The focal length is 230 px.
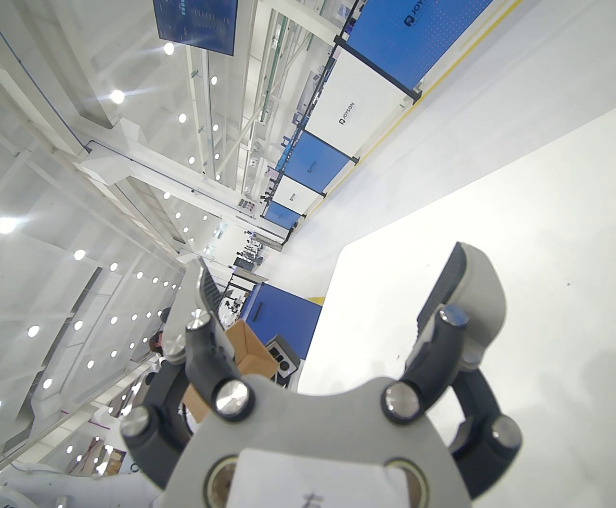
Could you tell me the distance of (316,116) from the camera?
3586 millimetres

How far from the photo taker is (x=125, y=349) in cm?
570.5

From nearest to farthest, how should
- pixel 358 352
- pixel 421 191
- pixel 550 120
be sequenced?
pixel 358 352 < pixel 550 120 < pixel 421 191

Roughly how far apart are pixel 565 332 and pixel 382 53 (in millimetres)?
3264

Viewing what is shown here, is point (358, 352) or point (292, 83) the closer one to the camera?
point (358, 352)

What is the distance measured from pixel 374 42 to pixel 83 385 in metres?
8.51

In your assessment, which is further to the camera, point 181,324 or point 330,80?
point 330,80

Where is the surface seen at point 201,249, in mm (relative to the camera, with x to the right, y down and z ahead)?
(-3180, 292, 6409)

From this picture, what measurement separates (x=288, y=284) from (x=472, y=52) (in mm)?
4343

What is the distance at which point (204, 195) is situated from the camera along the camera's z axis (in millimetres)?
4242

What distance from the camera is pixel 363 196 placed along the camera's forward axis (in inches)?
127.60

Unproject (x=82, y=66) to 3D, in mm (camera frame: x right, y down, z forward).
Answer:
(-2559, -1870, 2212)

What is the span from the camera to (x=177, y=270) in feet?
22.89

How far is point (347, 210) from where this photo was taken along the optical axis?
140.30 inches

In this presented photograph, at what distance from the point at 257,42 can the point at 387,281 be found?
4921 millimetres

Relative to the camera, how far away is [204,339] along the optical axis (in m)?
0.08

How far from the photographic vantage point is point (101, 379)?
203.81 inches

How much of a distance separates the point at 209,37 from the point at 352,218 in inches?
121.82

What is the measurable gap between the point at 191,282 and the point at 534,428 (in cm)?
39.1

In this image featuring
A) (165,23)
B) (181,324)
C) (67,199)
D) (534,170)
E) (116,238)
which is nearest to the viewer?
(181,324)

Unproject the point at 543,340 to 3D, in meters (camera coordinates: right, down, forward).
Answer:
(0.288, 0.130, 0.276)

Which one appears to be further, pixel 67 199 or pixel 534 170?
pixel 67 199

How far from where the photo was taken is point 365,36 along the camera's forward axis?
2483 millimetres
